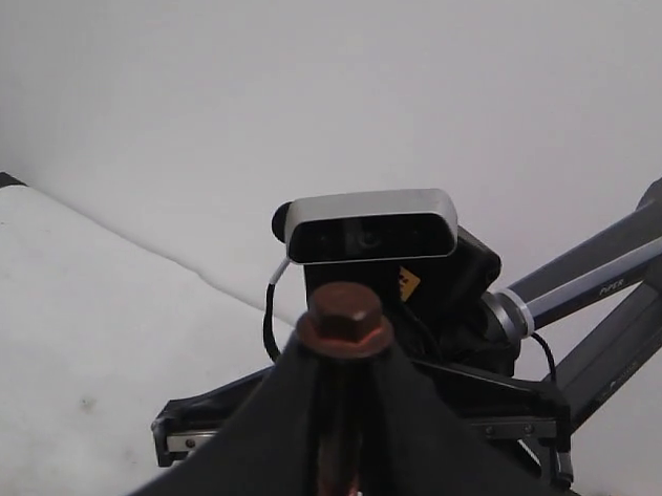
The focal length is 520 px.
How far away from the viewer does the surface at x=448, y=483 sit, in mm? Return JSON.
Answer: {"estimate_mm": 64}
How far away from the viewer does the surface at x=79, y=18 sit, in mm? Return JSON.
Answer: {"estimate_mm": 644}
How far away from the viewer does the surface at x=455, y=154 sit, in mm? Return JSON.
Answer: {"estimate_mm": 614}
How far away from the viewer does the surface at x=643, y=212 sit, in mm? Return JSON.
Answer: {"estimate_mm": 404}
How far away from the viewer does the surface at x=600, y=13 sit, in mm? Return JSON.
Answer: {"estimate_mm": 527}
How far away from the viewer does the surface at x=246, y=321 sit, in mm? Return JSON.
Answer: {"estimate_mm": 747}
